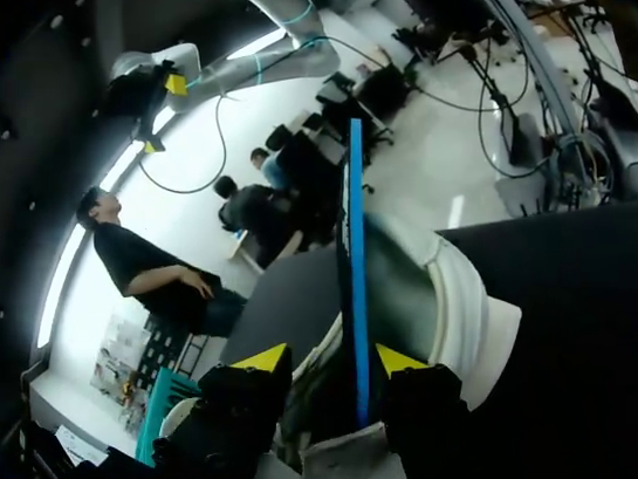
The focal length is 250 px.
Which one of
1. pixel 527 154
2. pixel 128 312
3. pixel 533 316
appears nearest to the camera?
pixel 533 316

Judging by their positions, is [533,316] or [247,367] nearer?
[247,367]

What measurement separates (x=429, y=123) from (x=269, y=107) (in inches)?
90.58

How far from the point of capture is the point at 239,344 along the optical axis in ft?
1.855

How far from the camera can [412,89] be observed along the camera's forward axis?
11.675 ft

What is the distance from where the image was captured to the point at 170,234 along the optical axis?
8.450 feet

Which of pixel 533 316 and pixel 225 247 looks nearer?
pixel 533 316

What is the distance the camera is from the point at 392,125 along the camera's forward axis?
3.212 metres

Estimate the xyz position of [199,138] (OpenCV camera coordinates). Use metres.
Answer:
(-1.599, -1.356, 2.836)

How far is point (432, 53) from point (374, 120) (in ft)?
10.207

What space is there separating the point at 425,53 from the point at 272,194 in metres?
5.132

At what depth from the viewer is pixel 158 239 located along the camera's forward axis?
250.1cm

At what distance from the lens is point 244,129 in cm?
312.1

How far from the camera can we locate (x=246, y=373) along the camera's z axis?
0.080 meters

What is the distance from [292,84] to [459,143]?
9.943ft

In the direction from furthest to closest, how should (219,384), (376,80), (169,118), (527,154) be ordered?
(376,80) → (169,118) → (527,154) → (219,384)

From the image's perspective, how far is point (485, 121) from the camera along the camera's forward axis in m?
1.518

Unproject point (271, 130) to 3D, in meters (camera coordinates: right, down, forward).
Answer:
(-0.706, -1.580, 3.299)

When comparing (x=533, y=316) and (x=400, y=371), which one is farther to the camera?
(x=533, y=316)

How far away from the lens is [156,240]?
8.154 feet

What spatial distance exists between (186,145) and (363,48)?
3.665m

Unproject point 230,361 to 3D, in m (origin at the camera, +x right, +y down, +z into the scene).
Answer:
(-0.233, 0.307, 0.551)

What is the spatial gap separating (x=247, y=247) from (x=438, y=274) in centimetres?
260.3
